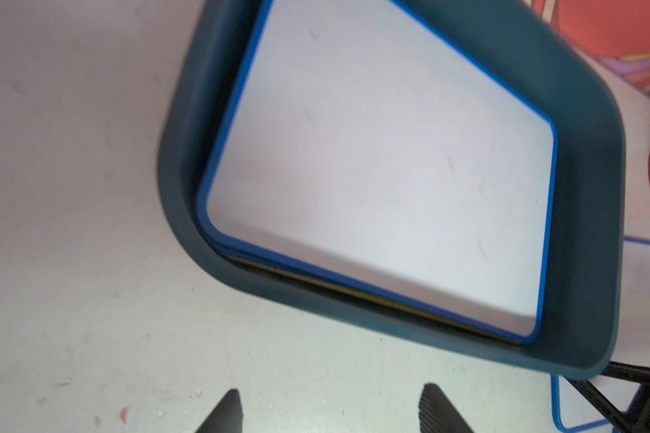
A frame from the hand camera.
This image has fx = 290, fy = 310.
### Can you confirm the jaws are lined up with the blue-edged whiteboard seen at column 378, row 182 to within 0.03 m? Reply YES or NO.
NO

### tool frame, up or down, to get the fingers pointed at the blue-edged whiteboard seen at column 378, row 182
up

